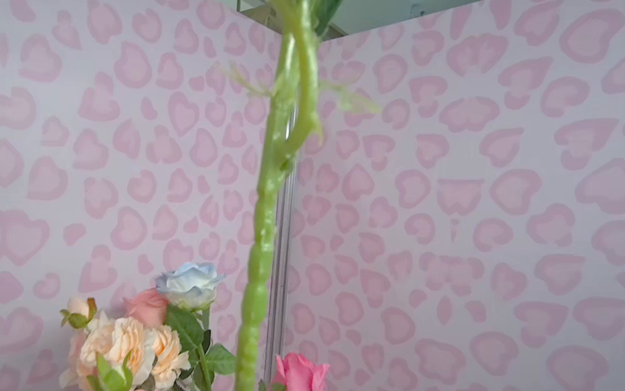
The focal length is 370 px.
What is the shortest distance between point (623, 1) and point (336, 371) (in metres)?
0.767

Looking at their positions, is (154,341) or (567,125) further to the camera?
(567,125)

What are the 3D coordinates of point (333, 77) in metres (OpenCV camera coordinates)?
(0.037, -0.248, 0.915)

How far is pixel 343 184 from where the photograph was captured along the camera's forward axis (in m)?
0.884

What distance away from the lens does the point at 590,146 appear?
670 mm

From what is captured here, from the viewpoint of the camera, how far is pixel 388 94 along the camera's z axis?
0.843 m

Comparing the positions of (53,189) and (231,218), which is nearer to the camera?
(53,189)

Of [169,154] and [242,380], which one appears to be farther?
[169,154]

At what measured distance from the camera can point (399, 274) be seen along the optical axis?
2.632ft

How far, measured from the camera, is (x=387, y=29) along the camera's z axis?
2.805 feet

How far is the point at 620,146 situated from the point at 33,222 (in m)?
0.870

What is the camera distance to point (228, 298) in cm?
81.5

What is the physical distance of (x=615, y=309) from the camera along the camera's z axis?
2.074ft

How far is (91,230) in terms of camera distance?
560 mm

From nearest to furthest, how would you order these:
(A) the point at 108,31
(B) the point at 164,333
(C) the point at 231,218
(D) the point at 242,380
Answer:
(D) the point at 242,380
(B) the point at 164,333
(A) the point at 108,31
(C) the point at 231,218

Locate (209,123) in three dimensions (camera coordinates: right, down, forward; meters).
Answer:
(-0.216, -0.138, 0.761)

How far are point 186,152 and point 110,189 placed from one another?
6.85 inches

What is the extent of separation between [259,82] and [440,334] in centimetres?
62.4

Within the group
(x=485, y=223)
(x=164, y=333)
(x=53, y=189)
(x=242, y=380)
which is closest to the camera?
(x=242, y=380)

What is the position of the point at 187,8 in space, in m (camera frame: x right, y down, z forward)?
(-0.239, -0.328, 0.712)

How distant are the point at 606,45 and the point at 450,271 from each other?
15.19 inches

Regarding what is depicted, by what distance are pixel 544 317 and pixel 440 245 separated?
0.620ft

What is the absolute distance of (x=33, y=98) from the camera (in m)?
0.492
